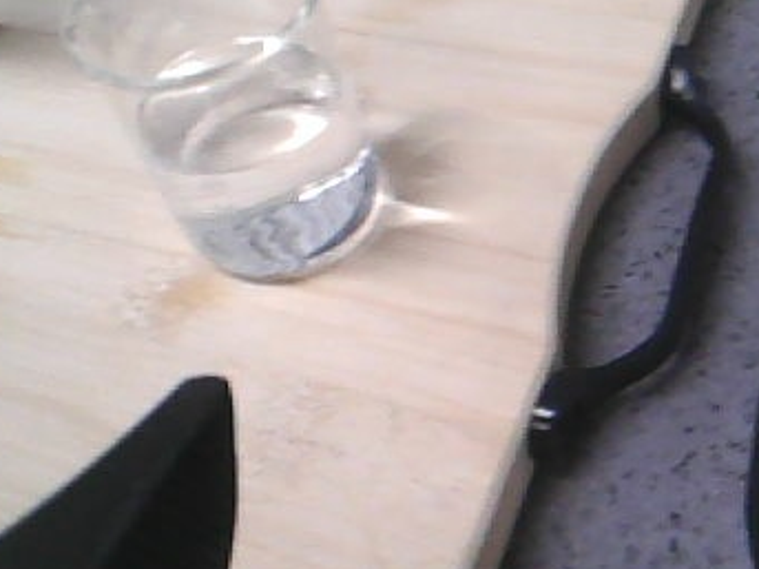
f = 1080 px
Which side would I find the black strap handle at <574, 390> on relative to my fingers, left or right? Tell me briefly.
In this image, the black strap handle at <574, 390> sits on the gripper's right.

In this picture, how far from the camera is the black strap handle at <574, 390>? Tell me briefly.
The black strap handle at <574, 390> has a depth from the camera of 20 centimetres.

